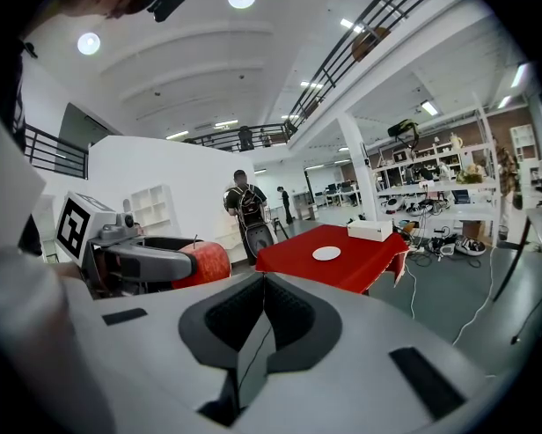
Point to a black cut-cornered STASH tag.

This photo doesn't show any black cut-cornered STASH tag.

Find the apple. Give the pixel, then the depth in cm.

(208, 261), 15 centimeters

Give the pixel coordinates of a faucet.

I don't see a faucet.

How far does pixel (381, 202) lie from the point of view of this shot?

Roughly 487 centimeters.

